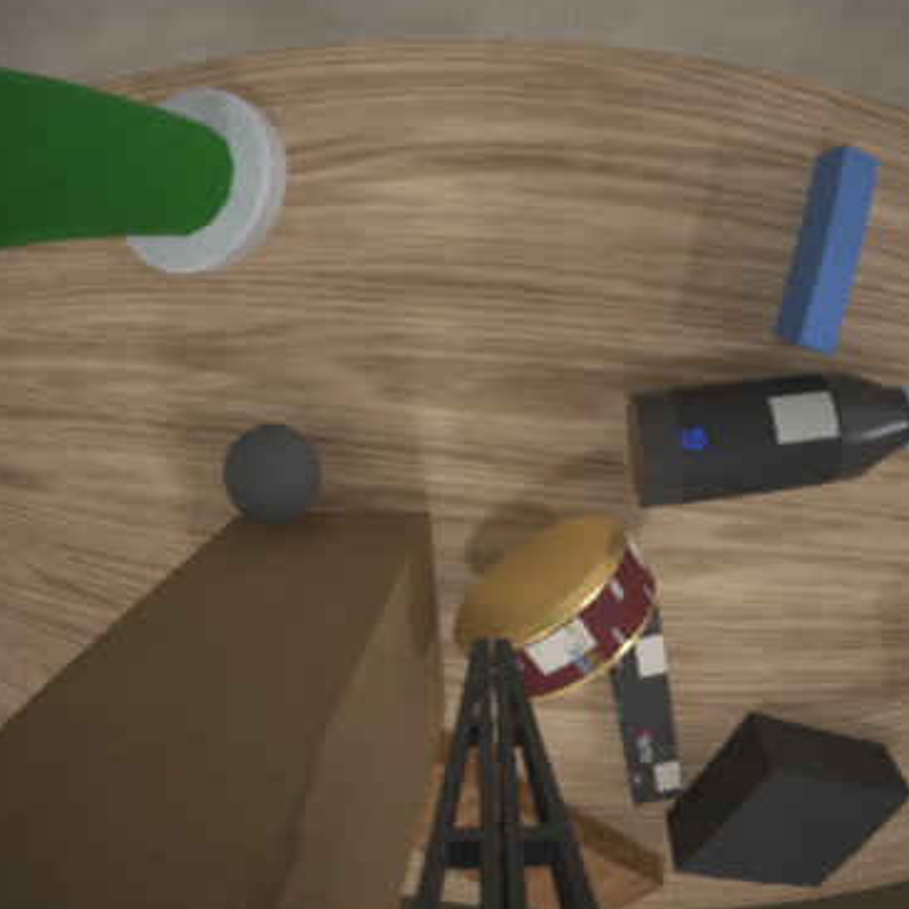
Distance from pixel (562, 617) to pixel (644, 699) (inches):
5.2
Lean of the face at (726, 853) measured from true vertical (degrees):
90
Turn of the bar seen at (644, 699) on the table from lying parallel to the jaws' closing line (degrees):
74
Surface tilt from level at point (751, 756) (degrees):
90
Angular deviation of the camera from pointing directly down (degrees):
19
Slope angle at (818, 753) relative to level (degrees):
90
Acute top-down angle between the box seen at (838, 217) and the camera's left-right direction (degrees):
77
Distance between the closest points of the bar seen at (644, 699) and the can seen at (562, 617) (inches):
0.9
